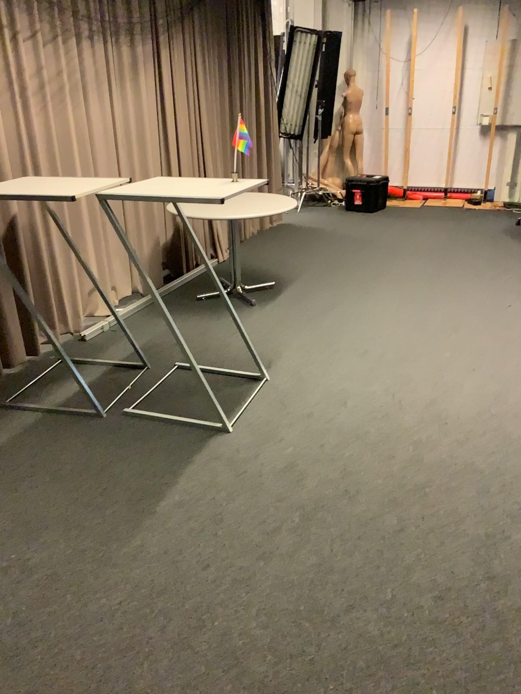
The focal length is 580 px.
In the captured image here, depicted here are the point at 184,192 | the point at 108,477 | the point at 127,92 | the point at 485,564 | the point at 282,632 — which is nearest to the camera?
the point at 282,632

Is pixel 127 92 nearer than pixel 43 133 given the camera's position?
No

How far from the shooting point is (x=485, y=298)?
4.42 metres

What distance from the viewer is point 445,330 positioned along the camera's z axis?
3.86 m

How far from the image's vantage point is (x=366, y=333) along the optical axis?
383 cm

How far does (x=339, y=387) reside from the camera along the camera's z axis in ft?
10.3

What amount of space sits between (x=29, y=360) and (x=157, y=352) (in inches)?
30.0

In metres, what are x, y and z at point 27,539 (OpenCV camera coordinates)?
(-0.84, 0.73, 2.09)

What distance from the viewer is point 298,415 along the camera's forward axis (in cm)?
288

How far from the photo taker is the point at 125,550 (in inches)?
80.1

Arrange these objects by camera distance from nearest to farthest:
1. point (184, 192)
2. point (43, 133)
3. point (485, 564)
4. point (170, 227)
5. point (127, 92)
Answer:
point (485, 564)
point (184, 192)
point (43, 133)
point (127, 92)
point (170, 227)

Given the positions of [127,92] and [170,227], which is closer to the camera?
[127,92]

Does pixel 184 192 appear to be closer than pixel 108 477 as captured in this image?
No

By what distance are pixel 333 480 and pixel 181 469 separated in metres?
0.65

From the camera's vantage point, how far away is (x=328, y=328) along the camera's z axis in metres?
3.92

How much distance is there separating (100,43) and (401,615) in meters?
3.78

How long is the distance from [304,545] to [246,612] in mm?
351

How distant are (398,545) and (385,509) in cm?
19

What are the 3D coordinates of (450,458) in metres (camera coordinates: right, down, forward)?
(0.83, 0.52, 2.51)

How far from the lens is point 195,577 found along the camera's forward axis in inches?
75.4

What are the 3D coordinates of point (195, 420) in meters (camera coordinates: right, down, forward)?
(-0.32, 0.40, 2.86)

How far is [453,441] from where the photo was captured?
2.62 m

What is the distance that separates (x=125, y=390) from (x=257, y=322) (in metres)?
1.23
